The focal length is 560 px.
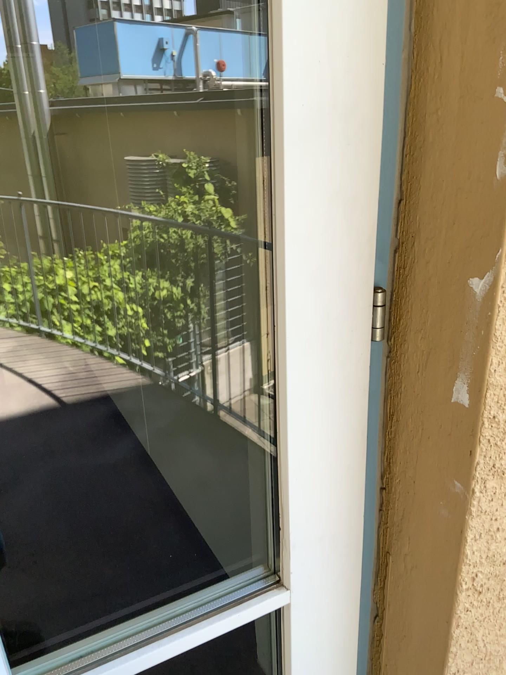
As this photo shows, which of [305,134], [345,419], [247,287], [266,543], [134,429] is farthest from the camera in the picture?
[134,429]

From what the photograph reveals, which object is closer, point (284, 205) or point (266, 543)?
point (284, 205)

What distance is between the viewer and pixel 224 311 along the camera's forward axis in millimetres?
1578

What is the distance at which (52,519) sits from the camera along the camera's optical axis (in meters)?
2.33

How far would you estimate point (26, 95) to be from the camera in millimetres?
3180

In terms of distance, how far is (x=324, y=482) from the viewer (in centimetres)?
75

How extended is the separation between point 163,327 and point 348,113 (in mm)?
1470

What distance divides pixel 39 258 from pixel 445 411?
3.11m

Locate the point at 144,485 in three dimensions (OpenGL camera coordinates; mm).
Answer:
(-481, -697, -2535)

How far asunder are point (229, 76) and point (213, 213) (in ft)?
1.16

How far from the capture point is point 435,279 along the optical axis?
65cm

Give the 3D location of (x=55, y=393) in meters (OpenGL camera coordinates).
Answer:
(-1.26, -0.40, -3.61)

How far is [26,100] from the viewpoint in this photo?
3.19 metres

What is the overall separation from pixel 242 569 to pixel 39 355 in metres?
2.35

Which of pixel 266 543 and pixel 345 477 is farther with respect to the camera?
pixel 266 543

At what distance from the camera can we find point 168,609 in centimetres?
77

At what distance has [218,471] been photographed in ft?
6.08

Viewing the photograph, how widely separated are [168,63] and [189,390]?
104 centimetres

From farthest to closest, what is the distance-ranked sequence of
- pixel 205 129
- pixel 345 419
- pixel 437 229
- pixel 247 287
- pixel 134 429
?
pixel 134 429 → pixel 205 129 → pixel 247 287 → pixel 345 419 → pixel 437 229

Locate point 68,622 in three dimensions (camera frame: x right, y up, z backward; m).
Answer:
(-0.61, -0.96, -1.86)

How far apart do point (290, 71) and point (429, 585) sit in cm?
68

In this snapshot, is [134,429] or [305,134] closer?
[305,134]

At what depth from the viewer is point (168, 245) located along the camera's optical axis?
1.81 m
